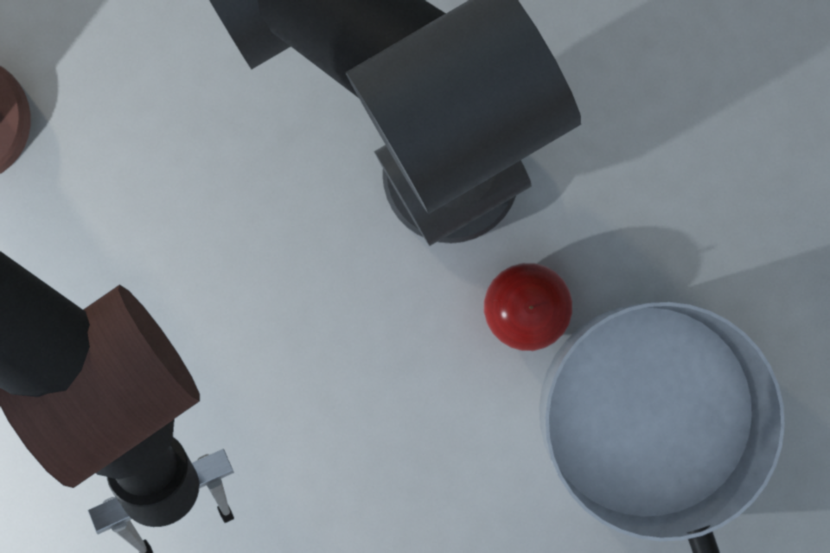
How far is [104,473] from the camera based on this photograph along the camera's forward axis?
3.674ft

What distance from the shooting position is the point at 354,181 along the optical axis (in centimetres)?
157.2

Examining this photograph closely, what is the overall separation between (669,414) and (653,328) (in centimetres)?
7.8

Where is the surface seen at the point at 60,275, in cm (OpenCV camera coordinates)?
(-31.9, -0.1, 157.1)

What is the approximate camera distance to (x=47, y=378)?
1029 mm

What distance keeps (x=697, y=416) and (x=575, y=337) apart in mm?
150

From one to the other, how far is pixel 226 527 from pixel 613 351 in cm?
38.2

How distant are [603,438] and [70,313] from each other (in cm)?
65.8

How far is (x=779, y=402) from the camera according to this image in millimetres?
1456

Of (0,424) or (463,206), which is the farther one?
(0,424)

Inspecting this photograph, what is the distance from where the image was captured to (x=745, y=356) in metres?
1.519

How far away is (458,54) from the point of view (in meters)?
0.945

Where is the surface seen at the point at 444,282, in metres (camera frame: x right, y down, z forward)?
(0.027, 0.006, 1.571)

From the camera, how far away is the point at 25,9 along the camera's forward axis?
5.158 ft

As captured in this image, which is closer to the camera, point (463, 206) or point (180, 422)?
point (463, 206)

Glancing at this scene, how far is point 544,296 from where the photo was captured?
1501mm
